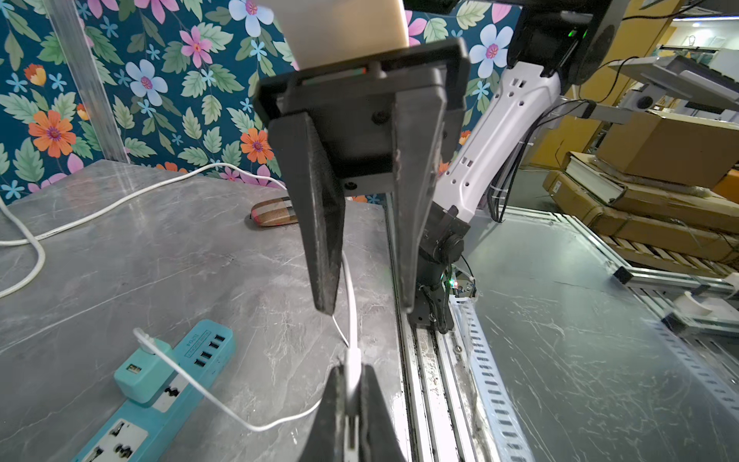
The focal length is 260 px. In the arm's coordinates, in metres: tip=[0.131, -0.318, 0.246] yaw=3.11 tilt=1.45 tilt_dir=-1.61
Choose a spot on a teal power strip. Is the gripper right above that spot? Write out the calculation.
Teal power strip: pixel (175, 383)
Where the gripper would land: (357, 378)
Offset right in the picture ≈ -0.167 m
Offset up in the picture ≈ 0.091 m
Picture right, in the arm's axes = (cos(yaw), sin(yaw)) = (cos(3.11), sin(3.11)) = (-1.000, 0.032)
Picture up, in the arm's axes = (-sin(yaw), cos(yaw)) = (-0.032, -1.000)
Move = offset right × picture right + offset up × picture up = -0.167 × (-1.000, 0.032) + 0.091 × (-0.032, -1.000) = (0.164, -0.096) m
Target = tip + move = (0.131, -0.318) + (0.164, -0.096) = (0.295, -0.414) m
Length of the move = √(0.164² + (-0.096)²) = 0.190 m
Lined up (within 0.02 m)? 0.190 ≥ 0.02, so no
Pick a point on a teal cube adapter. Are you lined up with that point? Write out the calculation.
Teal cube adapter: pixel (140, 374)
Where the gripper would land: (357, 378)
Offset right in the picture ≈ -0.177 m
Offset up in the picture ≈ 0.075 m
Picture right, in the arm's axes = (cos(yaw), sin(yaw)) = (cos(3.11), sin(3.11)) = (-1.000, 0.032)
Picture up, in the arm's axes = (-sin(yaw), cos(yaw)) = (-0.032, -1.000)
Move = offset right × picture right + offset up × picture up = -0.177 × (-1.000, 0.032) + 0.075 × (-0.032, -1.000) = (0.175, -0.081) m
Target = tip + move = (0.131, -0.318) + (0.175, -0.081) = (0.306, -0.399) m
Length of the move = √(0.175² + (-0.081)²) = 0.193 m
Lined up (within 0.02 m)? 0.193 ≥ 0.02, so no
